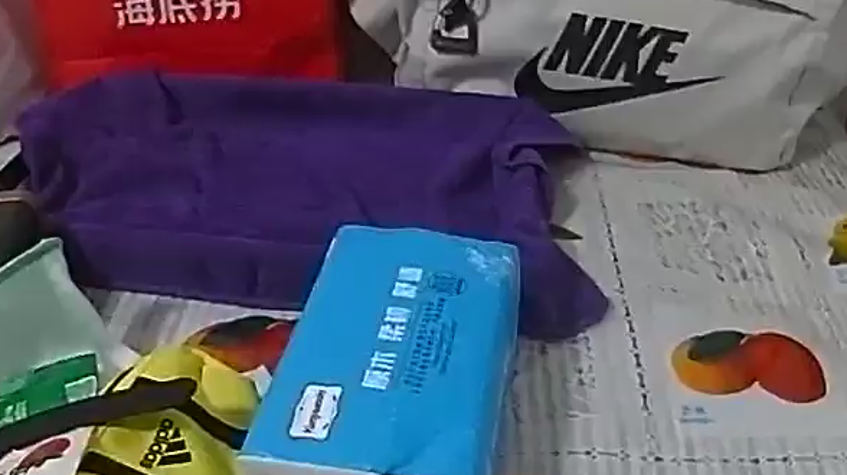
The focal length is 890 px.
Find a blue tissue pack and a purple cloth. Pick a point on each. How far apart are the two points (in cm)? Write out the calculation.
Blue tissue pack: at (373, 439), depth ≈ 31.5 cm
Purple cloth: at (205, 186), depth ≈ 56.7 cm
Difference in the image plane ≈ 16.6 cm
Depth difference = 56.7 - 31.5 = 25.2 cm
Straight-line distance = sqrt(difference in the image plane^2 + depth difference^2) = sqrt(16.6^2 + 25.2^2) = 30.2 cm
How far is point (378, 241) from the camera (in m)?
0.413
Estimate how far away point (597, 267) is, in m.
0.488
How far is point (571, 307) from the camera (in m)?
0.448
